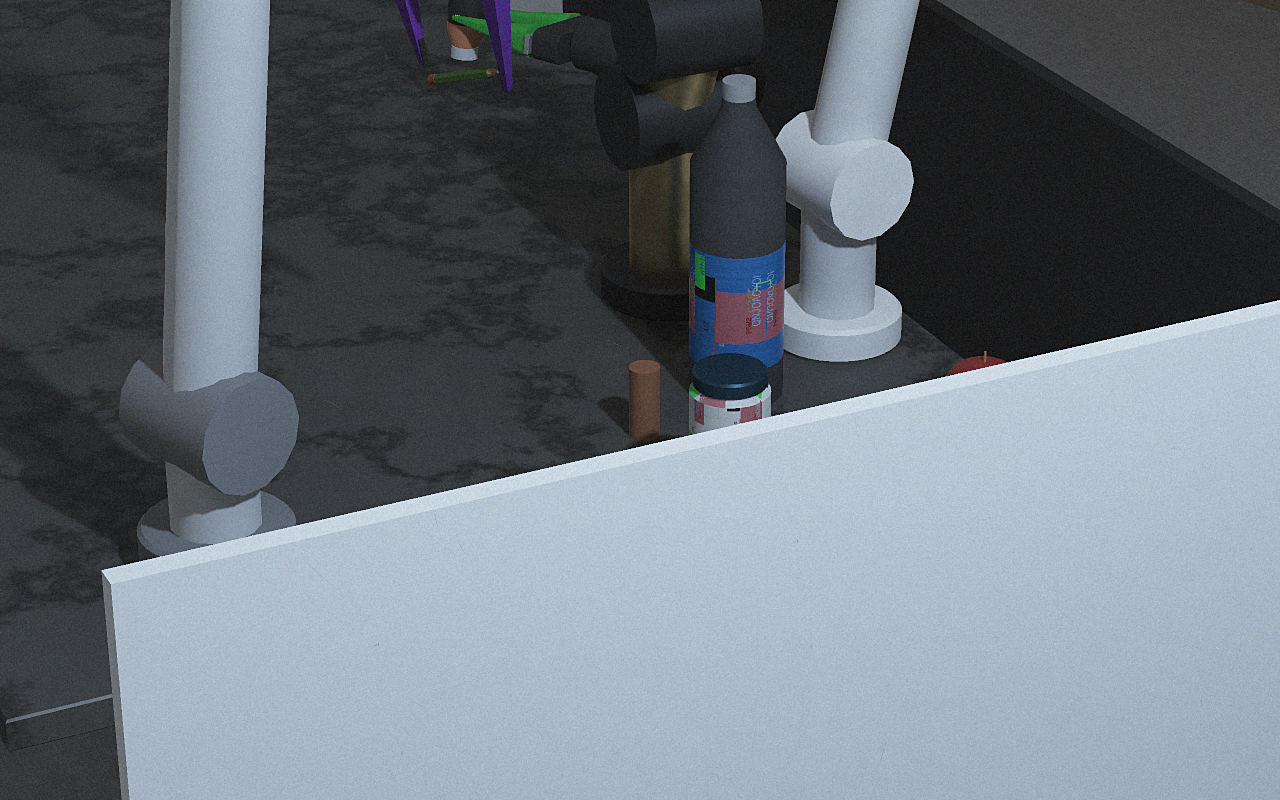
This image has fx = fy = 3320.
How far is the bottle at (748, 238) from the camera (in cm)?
300.5
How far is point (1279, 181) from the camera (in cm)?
568.4
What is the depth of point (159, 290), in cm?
331.8
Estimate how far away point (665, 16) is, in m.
3.078
